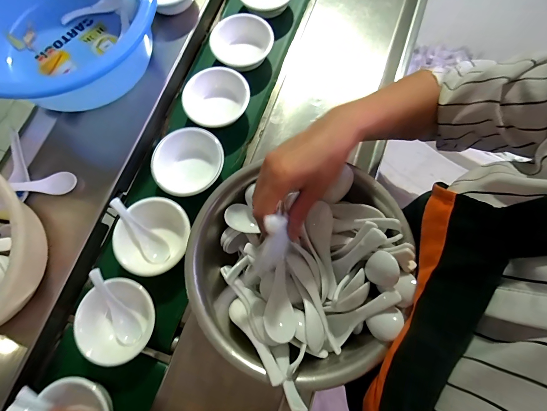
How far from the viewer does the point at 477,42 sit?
1.20 metres

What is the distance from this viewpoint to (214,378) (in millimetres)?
404

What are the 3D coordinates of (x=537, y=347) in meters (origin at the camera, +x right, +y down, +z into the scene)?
(0.145, 0.078, 0.155)

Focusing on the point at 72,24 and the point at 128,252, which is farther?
the point at 72,24

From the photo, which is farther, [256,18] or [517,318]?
[256,18]

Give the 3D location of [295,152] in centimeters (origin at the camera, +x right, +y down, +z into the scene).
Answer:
(1.9, -4.6, 25.0)

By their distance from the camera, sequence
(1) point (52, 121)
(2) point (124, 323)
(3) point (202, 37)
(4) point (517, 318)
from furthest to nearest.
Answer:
(3) point (202, 37), (1) point (52, 121), (2) point (124, 323), (4) point (517, 318)

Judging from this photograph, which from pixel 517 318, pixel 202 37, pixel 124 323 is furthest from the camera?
pixel 202 37

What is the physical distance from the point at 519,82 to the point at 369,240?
18.6cm

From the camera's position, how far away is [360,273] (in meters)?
0.30

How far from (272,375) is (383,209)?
210 mm

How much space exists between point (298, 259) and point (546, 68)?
10.87 inches

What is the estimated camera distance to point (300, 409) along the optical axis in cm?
23.9

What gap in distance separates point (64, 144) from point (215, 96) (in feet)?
0.95

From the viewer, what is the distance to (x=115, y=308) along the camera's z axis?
1.332ft

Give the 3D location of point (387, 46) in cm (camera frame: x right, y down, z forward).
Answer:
(24.2, -33.5, 59.9)

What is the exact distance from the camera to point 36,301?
412 millimetres

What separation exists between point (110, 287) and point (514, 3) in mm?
1529

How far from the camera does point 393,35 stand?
564 mm

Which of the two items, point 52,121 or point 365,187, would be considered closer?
point 365,187

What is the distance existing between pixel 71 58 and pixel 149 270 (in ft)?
1.33

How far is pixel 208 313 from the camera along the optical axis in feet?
1.03

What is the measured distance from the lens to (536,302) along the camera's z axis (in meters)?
0.17
